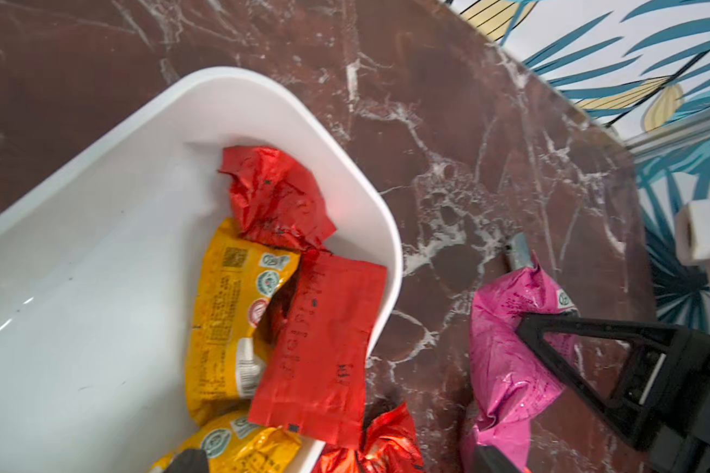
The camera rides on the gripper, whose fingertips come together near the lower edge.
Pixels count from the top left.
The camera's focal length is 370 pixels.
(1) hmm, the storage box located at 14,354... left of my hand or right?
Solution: Left.
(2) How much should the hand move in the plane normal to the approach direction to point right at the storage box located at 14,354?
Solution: Left 15.7 centimeters / down 3.2 centimeters.
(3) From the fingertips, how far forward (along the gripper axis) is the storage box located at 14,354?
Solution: Around 7.6 centimeters.
